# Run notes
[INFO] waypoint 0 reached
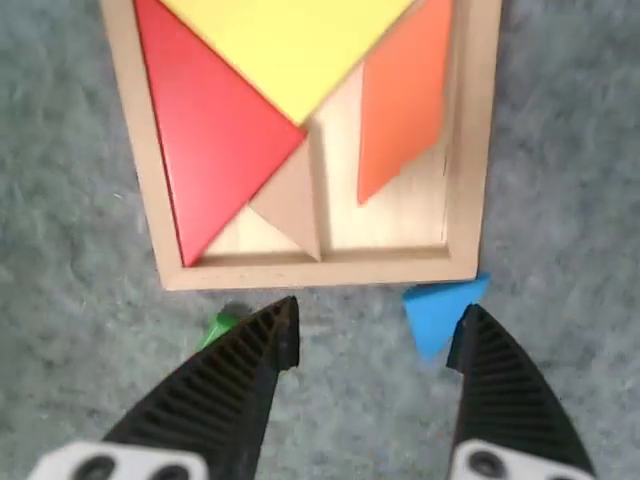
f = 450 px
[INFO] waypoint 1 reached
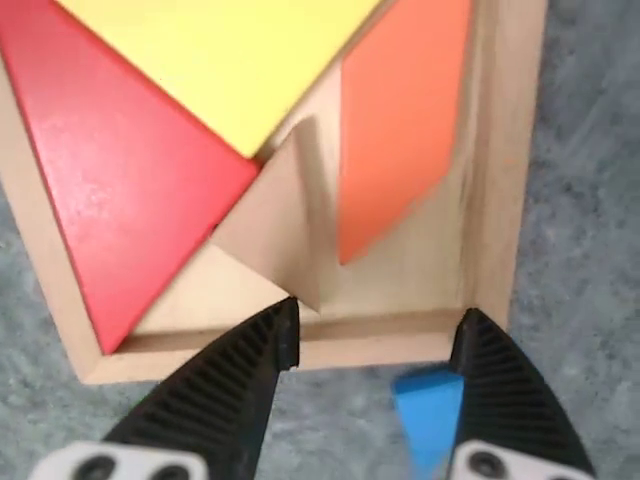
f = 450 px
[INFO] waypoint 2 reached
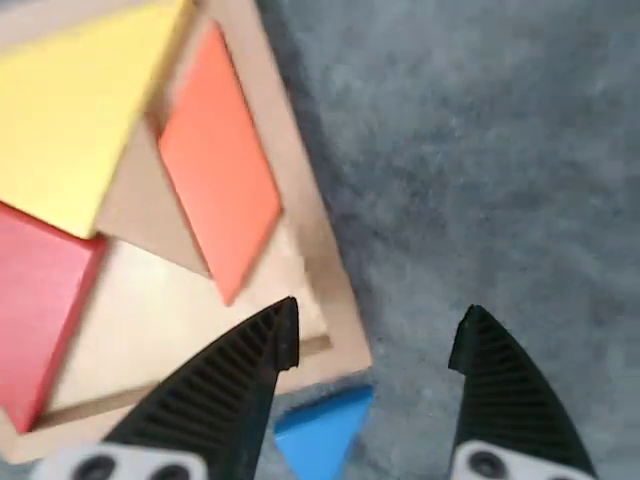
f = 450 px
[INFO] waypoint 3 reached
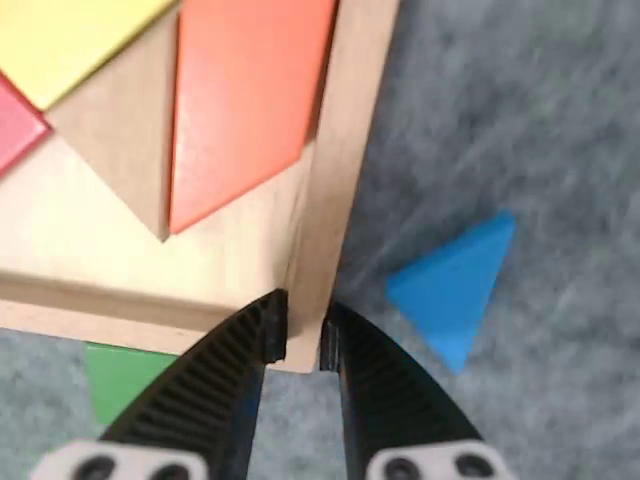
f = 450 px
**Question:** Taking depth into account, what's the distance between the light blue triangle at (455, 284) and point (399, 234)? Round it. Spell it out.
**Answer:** Two centimetres

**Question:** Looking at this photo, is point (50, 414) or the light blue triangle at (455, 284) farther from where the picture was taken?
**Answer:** Point (50, 414)

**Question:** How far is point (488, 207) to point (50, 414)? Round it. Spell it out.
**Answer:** Sixteen centimetres

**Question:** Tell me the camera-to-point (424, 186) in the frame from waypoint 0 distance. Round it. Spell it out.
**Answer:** Seventeen centimetres

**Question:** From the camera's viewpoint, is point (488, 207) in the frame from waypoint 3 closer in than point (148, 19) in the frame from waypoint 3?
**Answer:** No

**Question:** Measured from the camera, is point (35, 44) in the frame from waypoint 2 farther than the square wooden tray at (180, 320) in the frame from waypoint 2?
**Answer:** No

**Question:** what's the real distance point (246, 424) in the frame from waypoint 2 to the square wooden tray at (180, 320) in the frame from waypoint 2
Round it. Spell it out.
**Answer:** Six centimetres

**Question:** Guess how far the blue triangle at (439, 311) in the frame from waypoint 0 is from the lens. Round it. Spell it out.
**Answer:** Nineteen centimetres

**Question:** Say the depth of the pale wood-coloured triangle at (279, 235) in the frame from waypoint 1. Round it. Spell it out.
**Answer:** Twelve centimetres

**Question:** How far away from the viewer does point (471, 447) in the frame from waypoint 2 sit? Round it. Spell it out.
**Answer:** Seven centimetres

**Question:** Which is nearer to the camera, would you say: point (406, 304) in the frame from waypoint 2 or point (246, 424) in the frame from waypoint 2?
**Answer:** Point (246, 424) in the frame from waypoint 2

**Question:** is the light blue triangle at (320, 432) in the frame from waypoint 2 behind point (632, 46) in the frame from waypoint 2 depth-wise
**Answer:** Yes

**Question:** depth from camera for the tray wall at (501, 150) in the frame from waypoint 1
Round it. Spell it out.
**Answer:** Eleven centimetres

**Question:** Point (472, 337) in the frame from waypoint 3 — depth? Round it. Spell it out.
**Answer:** Twelve centimetres

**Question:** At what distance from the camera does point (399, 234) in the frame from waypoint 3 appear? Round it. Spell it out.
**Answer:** Eleven centimetres

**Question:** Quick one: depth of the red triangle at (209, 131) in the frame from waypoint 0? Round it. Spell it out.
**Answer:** Sixteen centimetres

